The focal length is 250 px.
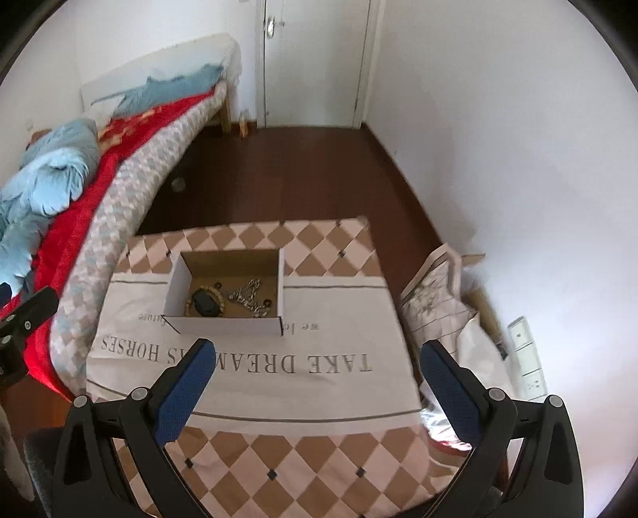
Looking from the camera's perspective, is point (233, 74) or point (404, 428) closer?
point (404, 428)

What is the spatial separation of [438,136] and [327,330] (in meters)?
1.094

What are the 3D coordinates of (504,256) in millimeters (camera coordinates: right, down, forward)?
(635, -50, 654)

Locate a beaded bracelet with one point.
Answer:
(219, 297)

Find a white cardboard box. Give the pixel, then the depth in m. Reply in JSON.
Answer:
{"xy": [227, 325], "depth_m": 0.326}

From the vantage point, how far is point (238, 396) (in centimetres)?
31.0

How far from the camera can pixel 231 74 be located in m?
1.382

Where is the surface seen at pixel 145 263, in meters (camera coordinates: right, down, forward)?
(-0.365, -0.017, 0.433)

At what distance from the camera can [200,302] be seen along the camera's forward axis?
33.9 centimetres

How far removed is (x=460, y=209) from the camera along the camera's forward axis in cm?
88.6

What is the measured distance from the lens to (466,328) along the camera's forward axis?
25.51 inches

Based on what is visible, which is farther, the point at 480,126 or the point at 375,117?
the point at 375,117

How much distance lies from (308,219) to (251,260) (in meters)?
0.845

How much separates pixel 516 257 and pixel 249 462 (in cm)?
86.8

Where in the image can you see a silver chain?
(247, 297)

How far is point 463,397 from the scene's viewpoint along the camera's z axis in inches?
2.71

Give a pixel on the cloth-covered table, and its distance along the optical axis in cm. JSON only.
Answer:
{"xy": [339, 359], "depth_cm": 35.7}

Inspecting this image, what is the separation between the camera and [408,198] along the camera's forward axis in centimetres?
133.9

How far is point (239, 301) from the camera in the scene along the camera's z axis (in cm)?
39.9

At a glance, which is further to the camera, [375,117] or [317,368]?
[375,117]

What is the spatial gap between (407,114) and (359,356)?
1.437m
